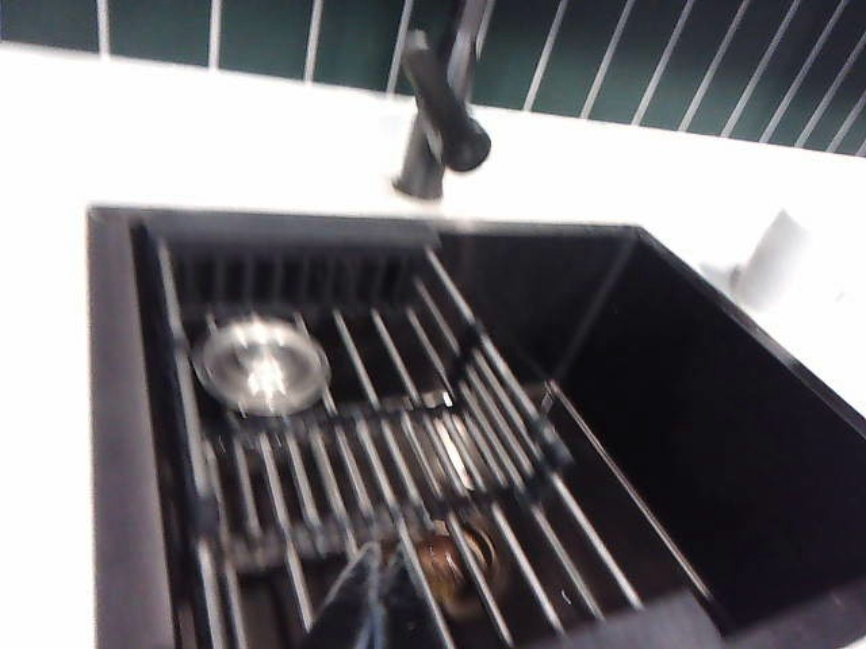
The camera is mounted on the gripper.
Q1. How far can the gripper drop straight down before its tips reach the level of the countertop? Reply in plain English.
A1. The drop is 15 centimeters.

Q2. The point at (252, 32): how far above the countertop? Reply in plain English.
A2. It's 9 centimeters up.

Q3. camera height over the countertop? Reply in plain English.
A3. The camera is at 23 centimeters.

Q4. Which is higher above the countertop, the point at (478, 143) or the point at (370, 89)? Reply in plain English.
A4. It's the point at (478, 143).

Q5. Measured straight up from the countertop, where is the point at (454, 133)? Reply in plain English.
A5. It's 8 centimeters up.

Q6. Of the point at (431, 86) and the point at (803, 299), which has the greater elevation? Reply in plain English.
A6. It's the point at (431, 86).

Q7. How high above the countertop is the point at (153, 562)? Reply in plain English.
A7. It's 0 centimeters up.

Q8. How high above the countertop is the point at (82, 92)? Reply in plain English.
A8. Its height is 3 centimeters.

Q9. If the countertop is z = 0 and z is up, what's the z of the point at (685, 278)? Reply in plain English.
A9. It's 0 centimeters up.

